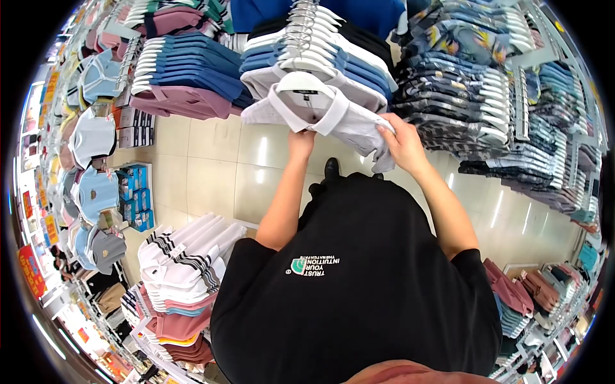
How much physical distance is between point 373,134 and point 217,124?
5.265 ft

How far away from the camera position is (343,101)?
33.4 centimetres

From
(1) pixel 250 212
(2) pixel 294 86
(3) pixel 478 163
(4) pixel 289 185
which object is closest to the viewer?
(2) pixel 294 86

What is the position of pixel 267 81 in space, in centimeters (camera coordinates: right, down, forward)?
(-13.3, -34.8, 49.1)

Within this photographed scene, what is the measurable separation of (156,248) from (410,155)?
1187 mm

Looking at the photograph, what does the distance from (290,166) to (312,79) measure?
0.218 m

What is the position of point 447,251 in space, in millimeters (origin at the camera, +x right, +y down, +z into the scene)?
(308, 116, 363)

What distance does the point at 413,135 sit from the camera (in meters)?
0.331

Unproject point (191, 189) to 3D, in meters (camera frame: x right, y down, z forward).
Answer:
(-1.245, -0.111, 1.737)

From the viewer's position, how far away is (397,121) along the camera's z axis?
0.336 m

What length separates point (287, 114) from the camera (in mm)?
406

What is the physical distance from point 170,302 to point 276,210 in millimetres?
793

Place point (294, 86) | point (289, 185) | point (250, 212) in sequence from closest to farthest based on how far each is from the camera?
point (294, 86)
point (289, 185)
point (250, 212)

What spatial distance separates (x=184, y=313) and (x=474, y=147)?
145.6cm

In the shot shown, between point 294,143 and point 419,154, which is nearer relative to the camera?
point 419,154

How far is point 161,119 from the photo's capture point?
1.595m

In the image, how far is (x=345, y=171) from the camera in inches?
63.61

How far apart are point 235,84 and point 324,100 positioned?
1.685 ft

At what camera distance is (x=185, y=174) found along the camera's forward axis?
5.560 feet

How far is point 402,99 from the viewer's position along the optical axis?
55.1 cm

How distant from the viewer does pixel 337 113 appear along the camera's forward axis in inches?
14.02

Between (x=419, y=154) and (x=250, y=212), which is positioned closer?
(x=419, y=154)
